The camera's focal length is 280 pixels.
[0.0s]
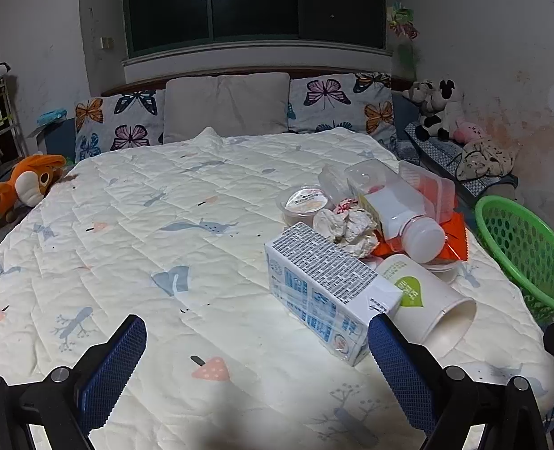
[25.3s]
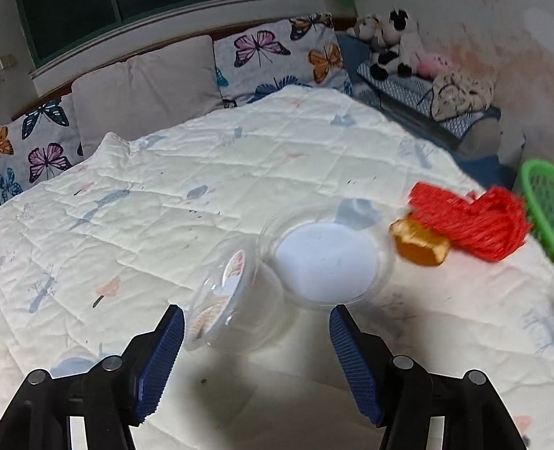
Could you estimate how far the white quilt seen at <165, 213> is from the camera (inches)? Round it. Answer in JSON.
{"result_in": 10}
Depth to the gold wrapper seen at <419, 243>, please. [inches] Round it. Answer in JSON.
{"result_in": 7}
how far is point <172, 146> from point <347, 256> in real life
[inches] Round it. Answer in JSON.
{"result_in": 11}
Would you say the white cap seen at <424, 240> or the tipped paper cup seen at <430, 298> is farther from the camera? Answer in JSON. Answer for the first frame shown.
{"result": "white cap"}
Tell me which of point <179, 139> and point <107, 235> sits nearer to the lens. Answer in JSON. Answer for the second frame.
{"result": "point <107, 235>"}
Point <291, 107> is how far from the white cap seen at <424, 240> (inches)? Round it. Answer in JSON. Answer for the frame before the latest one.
{"result_in": 44}
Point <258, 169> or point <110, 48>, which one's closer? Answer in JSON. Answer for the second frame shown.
{"result": "point <258, 169>"}
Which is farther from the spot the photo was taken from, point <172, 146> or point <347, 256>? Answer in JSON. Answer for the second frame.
{"result": "point <172, 146>"}
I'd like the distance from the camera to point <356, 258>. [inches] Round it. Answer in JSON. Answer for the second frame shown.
{"result_in": 8}
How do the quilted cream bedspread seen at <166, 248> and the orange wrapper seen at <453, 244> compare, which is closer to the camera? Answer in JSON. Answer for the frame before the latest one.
{"result": "orange wrapper"}
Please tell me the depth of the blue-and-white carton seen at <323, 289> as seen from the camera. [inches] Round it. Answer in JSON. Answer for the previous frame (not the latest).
{"result_in": 7}
